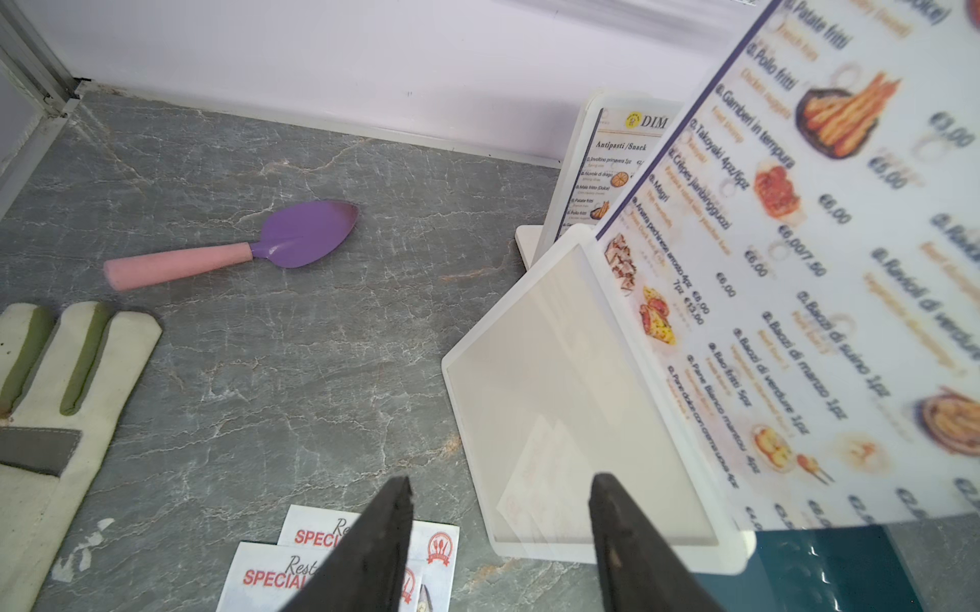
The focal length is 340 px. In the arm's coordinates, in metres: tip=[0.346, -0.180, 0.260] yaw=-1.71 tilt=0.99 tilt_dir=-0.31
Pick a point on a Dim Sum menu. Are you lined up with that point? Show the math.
Dim Sum menu: at (791, 236)
Spot straight below the gripper: (422, 501)
Gap right in the picture ≈ 0.105 m
Gap up in the picture ≈ 0.079 m
Picture right, in the arm's axes = (cos(yaw), sin(yaw)) = (cos(-1.71), sin(-1.71)) = (-0.139, -0.990)
Picture up, in the arm's axes = (-sin(yaw), cos(yaw)) = (0.990, -0.139)
Move = gap right * picture right + gap up * picture up = 0.105 * (-0.139, -0.990) + 0.079 * (0.990, -0.139) = (0.064, -0.115) m
Goal = tip + move = (0.346, -0.180) + (0.064, -0.115) = (0.410, -0.295) m
Length of the move = sqrt(0.064^2 + (-0.115)^2) = 0.132 m
Lined up (within 0.02 m)? 0.132 >= 0.02, so no
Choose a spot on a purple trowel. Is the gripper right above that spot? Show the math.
Purple trowel: at (304, 230)
Spot straight below the gripper: (422, 501)
Gap right in the picture ≈ -0.152 m
Gap up in the picture ≈ 0.243 m
Picture right, in the arm's axes = (cos(yaw), sin(yaw)) = (cos(-1.71), sin(-1.71)) = (-0.139, -0.990)
Picture up, in the arm's axes = (-sin(yaw), cos(yaw)) = (0.990, -0.139)
Move = gap right * picture right + gap up * picture up = -0.152 * (-0.139, -0.990) + 0.243 * (0.990, -0.139) = (0.262, 0.117) m
Goal = tip + move = (0.346, -0.180) + (0.262, 0.117) = (0.608, -0.063) m
Length of the move = sqrt(0.262^2 + 0.117^2) = 0.287 m
Lined up (within 0.02 m)? 0.287 >= 0.02, so no
